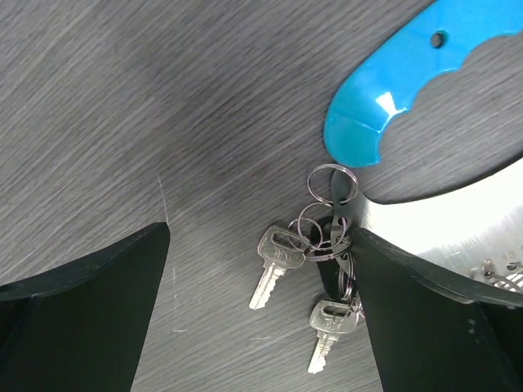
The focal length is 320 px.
<question>left or right: which way does the light-blue grip at <380, 90> go to reach the silver key at <280, 257>?</question>
<answer>left</answer>
<question>To head to the light-blue grip at <380, 90>, should the silver key at <280, 257> move down or up in the image?</question>
<answer>up</answer>
